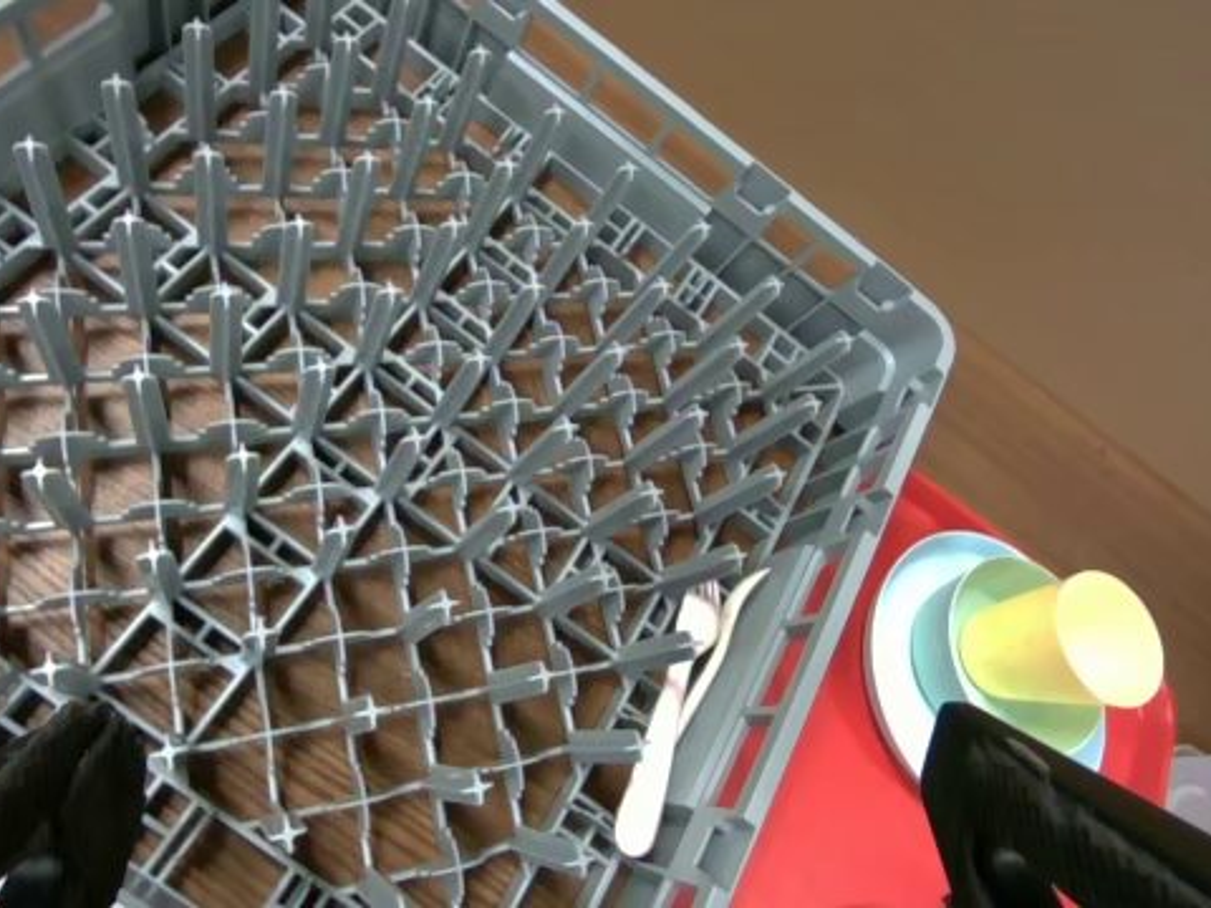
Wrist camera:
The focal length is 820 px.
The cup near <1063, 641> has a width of 2.7 inches.
